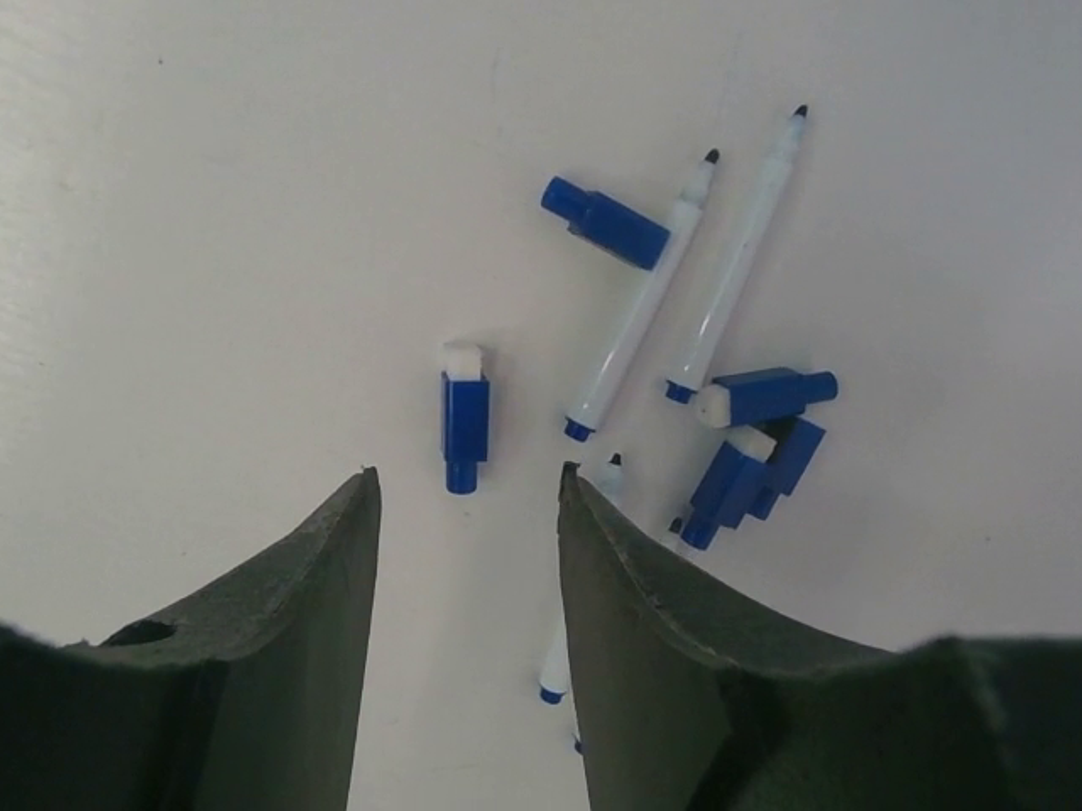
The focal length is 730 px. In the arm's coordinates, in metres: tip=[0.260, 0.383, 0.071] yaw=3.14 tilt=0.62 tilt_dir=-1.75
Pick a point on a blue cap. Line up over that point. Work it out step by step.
Blue cap: pixel (462, 472)
Where the gripper would land: (445, 417)
Gap right in the picture ≈ 0.005 m
Gap up in the picture ≈ -0.016 m
Picture right, in the arm's axes = (cos(yaw), sin(yaw)) = (cos(3.14), sin(3.14)) = (-1.000, 0.002)
Picture up, in the arm's axes = (-sin(yaw), cos(yaw)) = (-0.002, -1.000)
Move = gap right · picture right + gap up · picture up = 0.005 · (-1.000, 0.002) + (-0.016) · (-0.002, -1.000) = (-0.005, 0.016) m
New position = tip + move = (0.260, 0.383) + (-0.005, 0.016) = (0.255, 0.399) m
Length of the move = √((-0.005)² + 0.016²) = 0.017 m
Lined up before moving (within 0.02 m)? 0.017 < 0.02, so yes
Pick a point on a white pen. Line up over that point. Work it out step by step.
White pen: pixel (687, 375)
Where the gripper would land: (445, 417)
Gap right in the picture ≈ 0.070 m
Gap up in the picture ≈ 0.009 m
Picture right, in the arm's axes = (cos(yaw), sin(yaw)) = (cos(3.14), sin(3.14)) = (-1.000, 0.002)
Picture up, in the arm's axes = (-sin(yaw), cos(yaw)) = (-0.002, -1.000)
Move = gap right · picture right + gap up · picture up = 0.070 · (-1.000, 0.002) + 0.009 · (-0.002, -1.000) = (-0.070, -0.009) m
New position = tip + move = (0.260, 0.383) + (-0.070, -0.009) = (0.190, 0.374) m
Length of the move = √((-0.070)² + (-0.009)²) = 0.071 m
Lined up before moving (within 0.02 m)? 0.071 ≥ 0.02, so no
